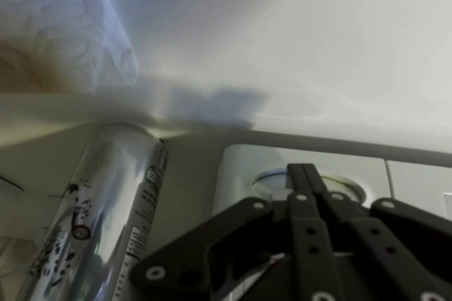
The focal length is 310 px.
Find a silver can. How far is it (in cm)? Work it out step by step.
Position in the image: (96, 241)
Edges: (60, 205), (146, 244)
Apparent size = √((146 - 60)² + (244 - 205)²) = 94 px
True size ≈ 5.1 cm
Distance from the camera = focal length · true size / apparent size = 310 · 5.1 / 94 = 16.8 cm
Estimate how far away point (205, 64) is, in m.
0.17
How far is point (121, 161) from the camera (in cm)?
18.6
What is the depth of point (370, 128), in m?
0.20
